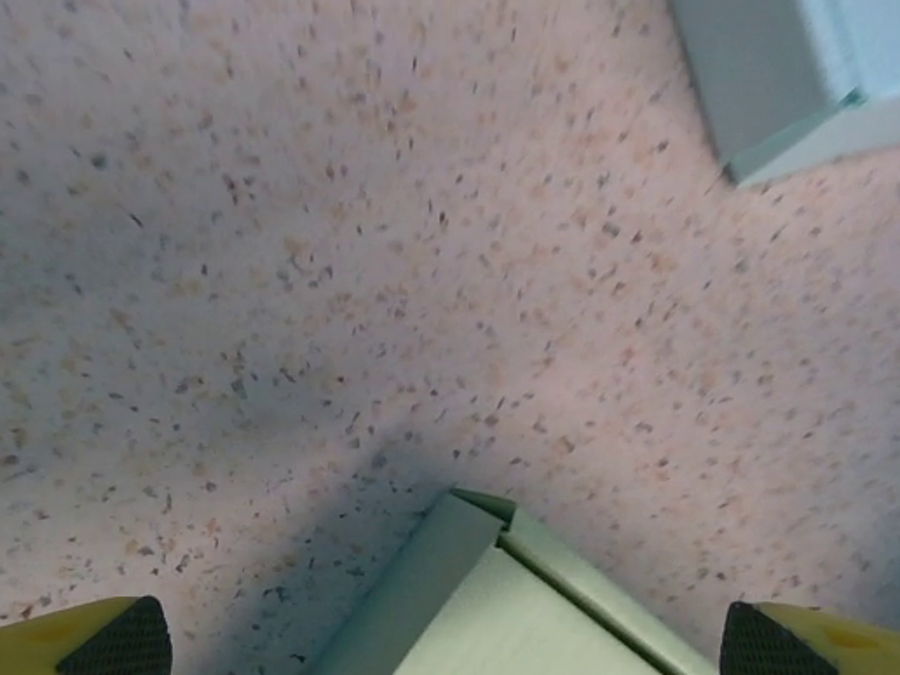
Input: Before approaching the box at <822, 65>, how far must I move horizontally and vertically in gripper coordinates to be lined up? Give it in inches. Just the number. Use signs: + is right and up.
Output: 3.1, 2.7
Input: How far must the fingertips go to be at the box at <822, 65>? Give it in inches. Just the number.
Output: 5.5
